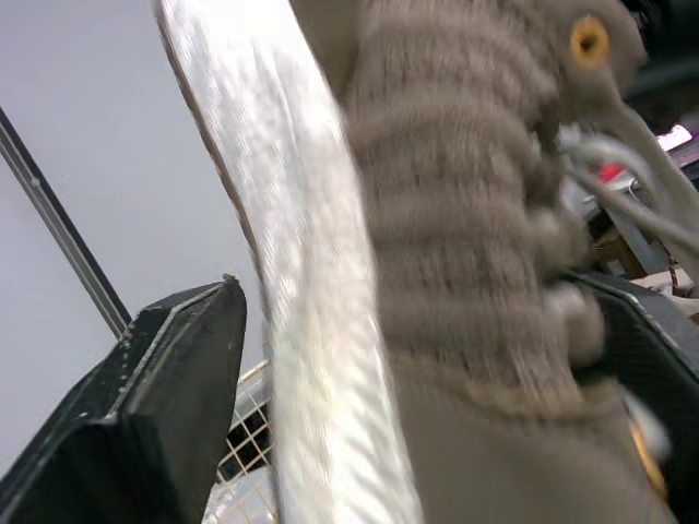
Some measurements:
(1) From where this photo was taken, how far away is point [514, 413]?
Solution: About 6.9 cm from the camera.
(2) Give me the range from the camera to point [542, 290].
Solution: Looks like 7.5 cm.
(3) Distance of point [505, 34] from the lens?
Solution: It's about 8.6 cm away.
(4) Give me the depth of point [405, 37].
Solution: 8.6 cm or so.
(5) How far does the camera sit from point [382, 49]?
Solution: Maybe 9.0 cm.
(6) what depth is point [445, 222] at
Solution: Maybe 7.5 cm.
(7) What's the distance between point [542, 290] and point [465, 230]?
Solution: About 1.7 cm, straight-line.
